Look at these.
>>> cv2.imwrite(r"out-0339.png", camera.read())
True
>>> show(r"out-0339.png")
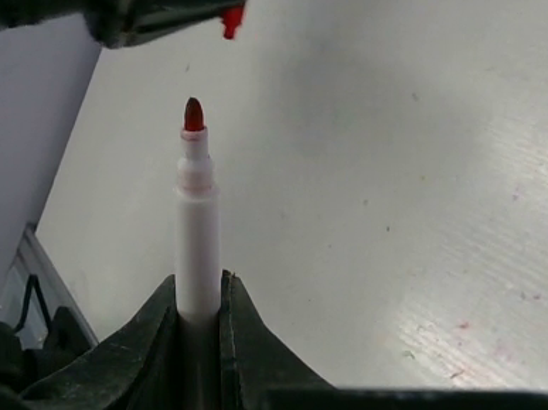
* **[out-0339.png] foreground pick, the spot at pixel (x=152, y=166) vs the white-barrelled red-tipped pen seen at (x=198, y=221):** the white-barrelled red-tipped pen seen at (x=198, y=221)
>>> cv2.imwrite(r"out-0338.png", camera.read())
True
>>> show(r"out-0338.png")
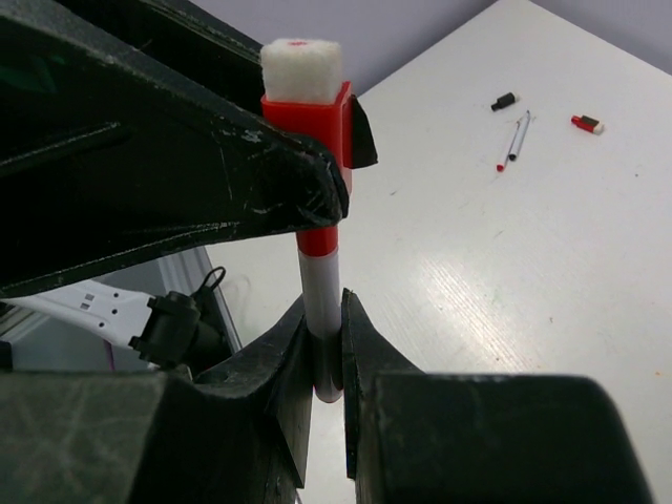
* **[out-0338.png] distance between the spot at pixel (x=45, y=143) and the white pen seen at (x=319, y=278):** 6.0 centimeters
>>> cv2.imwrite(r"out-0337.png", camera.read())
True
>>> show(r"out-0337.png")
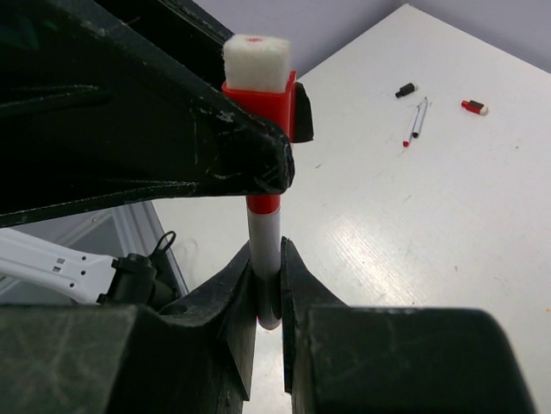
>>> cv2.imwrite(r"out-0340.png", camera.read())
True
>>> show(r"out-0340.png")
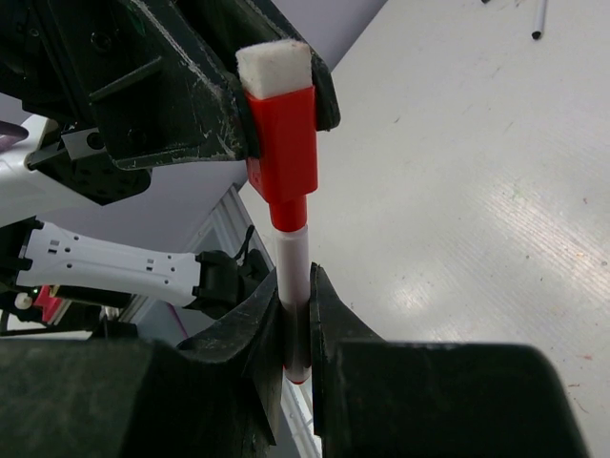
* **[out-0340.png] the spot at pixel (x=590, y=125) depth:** 38.5 centimeters
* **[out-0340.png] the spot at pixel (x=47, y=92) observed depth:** 19.4 centimeters
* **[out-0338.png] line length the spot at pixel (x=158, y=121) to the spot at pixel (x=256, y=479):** 6.1 centimeters
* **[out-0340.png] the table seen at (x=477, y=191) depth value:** 44.5 centimeters
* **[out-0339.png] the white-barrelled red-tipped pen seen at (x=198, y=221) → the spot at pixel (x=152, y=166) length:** 50.3 centimeters
